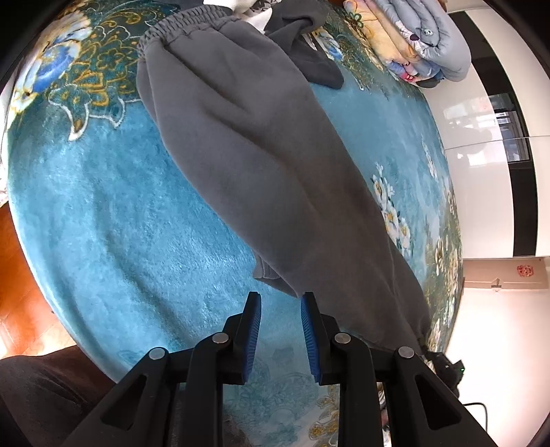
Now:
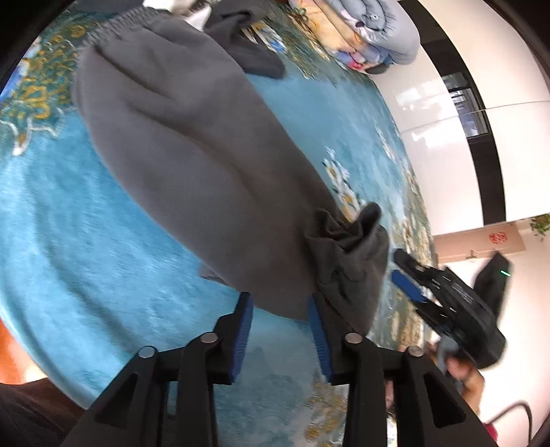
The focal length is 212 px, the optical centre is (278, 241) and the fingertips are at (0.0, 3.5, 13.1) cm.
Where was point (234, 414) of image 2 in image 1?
[255, 403]
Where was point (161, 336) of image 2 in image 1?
[209, 327]
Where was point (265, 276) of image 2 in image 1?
[318, 282]
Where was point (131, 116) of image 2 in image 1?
[206, 120]
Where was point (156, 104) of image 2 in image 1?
[228, 109]
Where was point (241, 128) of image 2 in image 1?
[305, 142]
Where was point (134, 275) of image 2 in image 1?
[192, 270]
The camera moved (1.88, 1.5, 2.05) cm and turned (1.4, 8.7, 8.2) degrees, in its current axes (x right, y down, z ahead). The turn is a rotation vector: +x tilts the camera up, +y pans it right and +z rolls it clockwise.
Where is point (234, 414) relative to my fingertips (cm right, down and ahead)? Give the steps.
Same point in image 1: (255, 403)
Lens distortion: too large to triangulate
Depth ≈ 16.2 cm
Right of the camera ≈ -4.6 cm
Down from the camera ≈ 18.0 cm
From the fingertips = (right, down, depth) − fingertips = (-4.6, 18.0, 16.2) − (0.0, 3.5, 13.1) = (-4.6, 14.5, 3.1) cm
Is that point where the fingertips would close? no
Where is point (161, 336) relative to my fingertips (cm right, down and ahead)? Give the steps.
Same point in image 1: (209, 327)
Lens distortion: too large to triangulate
Depth ≈ 14.5 cm
Right of the camera ≈ -9.7 cm
Down from the camera ≈ 7.9 cm
From the fingertips = (right, down, depth) − fingertips = (-9.7, 7.9, 14.5) − (0.0, 3.5, 13.1) = (-9.7, 4.4, 1.4) cm
Is that point where the fingertips would close? no
